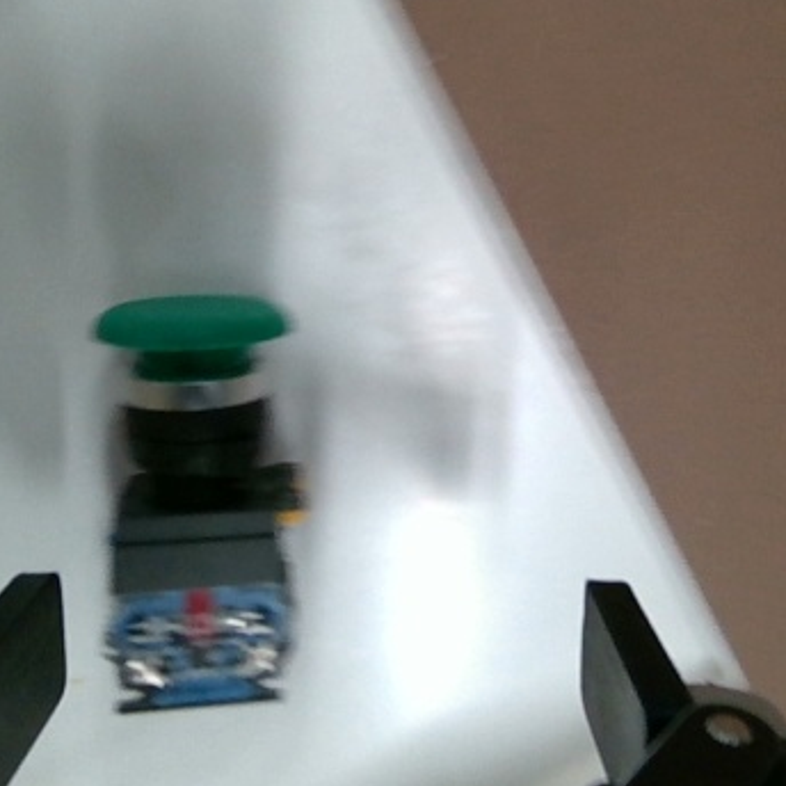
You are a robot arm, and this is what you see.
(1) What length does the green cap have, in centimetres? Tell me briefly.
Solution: 4.0 cm.
